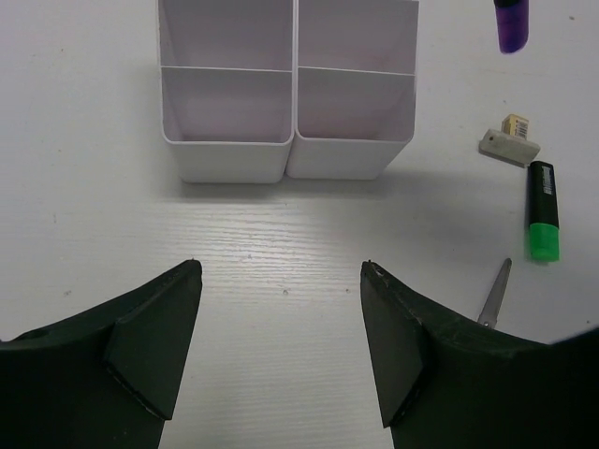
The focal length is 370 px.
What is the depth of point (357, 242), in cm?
33.0
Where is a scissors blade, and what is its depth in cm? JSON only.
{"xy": [500, 285], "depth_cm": 33.4}
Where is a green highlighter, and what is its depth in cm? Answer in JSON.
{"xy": [544, 222], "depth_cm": 34.6}
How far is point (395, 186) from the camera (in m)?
0.353
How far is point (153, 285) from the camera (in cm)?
11.2
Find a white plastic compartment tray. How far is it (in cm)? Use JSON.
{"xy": [357, 44], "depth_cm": 30.6}
